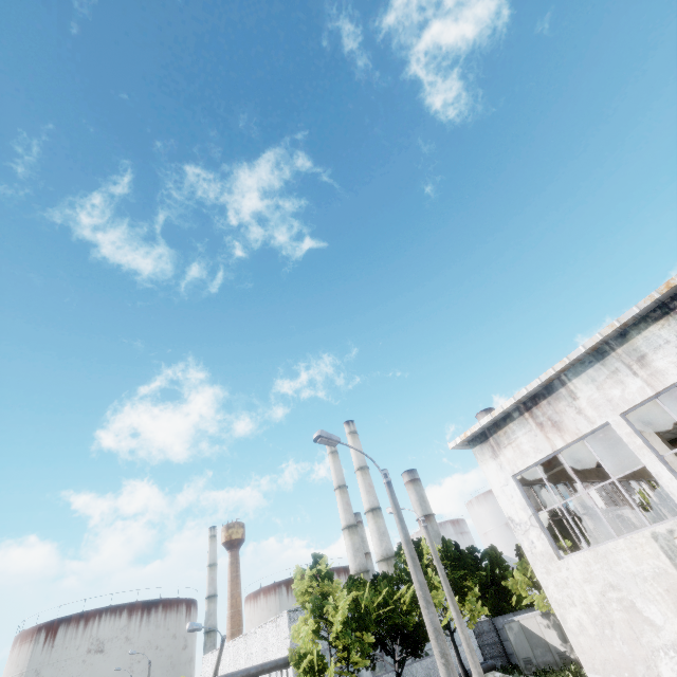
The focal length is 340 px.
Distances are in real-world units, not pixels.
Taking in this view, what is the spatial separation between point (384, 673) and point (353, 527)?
87.7ft

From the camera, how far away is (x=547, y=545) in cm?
1080

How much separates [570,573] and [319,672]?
56.0ft

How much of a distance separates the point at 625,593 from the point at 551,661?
26.5 metres

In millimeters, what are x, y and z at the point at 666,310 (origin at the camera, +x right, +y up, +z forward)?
(9089, 776, 9367)

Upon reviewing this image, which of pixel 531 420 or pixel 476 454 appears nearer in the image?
pixel 531 420

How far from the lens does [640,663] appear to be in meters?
8.53

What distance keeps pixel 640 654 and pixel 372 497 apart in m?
44.4

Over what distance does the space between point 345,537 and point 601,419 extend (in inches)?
2016

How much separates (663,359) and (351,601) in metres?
24.3

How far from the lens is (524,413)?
12.2m

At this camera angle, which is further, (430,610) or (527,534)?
(527,534)

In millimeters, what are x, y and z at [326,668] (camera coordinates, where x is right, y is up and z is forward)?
(-693, -18769, 19281)

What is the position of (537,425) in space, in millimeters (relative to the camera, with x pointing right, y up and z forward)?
(6908, -3023, 11727)

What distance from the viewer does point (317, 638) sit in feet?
64.9

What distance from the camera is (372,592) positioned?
22.3 meters

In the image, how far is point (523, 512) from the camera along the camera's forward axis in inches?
457

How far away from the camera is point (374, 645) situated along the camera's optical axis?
2147cm

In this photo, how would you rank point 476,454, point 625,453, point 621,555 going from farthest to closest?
1. point 625,453
2. point 476,454
3. point 621,555

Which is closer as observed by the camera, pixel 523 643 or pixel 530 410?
pixel 530 410

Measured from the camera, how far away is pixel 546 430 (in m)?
11.5

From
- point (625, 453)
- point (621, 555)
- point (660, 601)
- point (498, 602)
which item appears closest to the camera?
point (660, 601)

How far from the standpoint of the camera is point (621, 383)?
32.6ft
